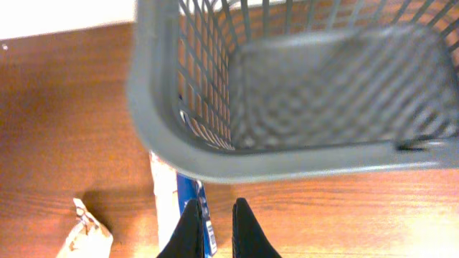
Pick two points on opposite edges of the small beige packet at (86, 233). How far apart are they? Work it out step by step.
True size ~ 6.5 cm
Opposite edges: (72, 229), (112, 241)
Size in the image = sqrt((112 - 72)**2 + (241 - 229)**2) = 42 px
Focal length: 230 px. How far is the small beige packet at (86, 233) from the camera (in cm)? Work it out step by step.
Distance from the camera = focal length * true size / size in the image = 230 * 6.5 / 42 = 35.6 cm
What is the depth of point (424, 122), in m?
0.357
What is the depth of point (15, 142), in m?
0.493
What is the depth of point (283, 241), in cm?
36.7
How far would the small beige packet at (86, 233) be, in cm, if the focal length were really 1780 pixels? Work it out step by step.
Distance from the camera = focal length * true size / size in the image = 1780 * 6.5 / 42 = 275.5 cm
